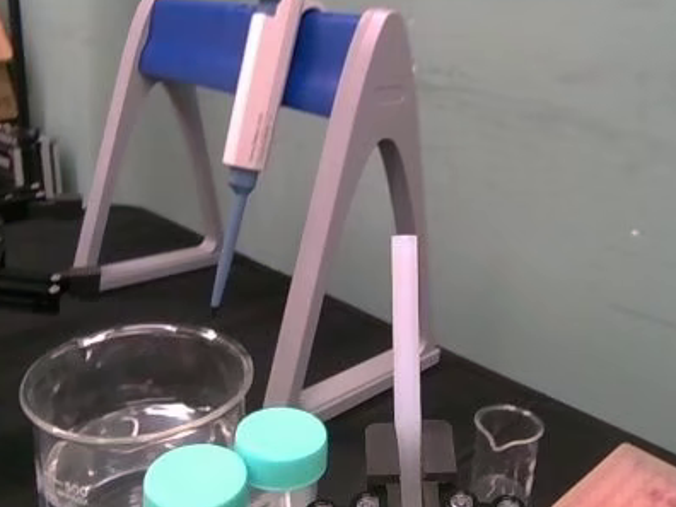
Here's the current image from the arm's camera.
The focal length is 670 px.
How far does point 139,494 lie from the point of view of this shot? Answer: Around 0.261 m
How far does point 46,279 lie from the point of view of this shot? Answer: Around 0.401 m
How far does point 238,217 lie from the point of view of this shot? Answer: Around 0.467 m
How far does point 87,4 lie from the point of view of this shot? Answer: Around 1.434 m
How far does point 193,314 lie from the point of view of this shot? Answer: Around 0.609 m
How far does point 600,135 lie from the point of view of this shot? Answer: Around 0.695 m
